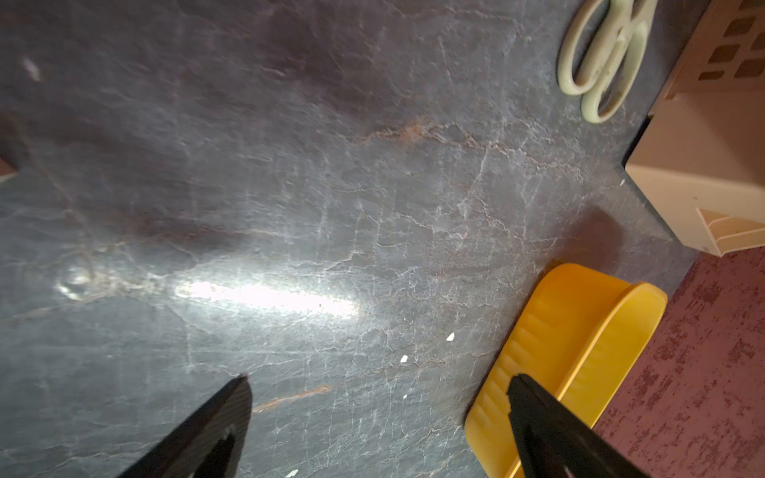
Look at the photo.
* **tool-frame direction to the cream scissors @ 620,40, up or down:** up
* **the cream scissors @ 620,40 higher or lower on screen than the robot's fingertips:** higher
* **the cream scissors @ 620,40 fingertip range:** 25.9 cm
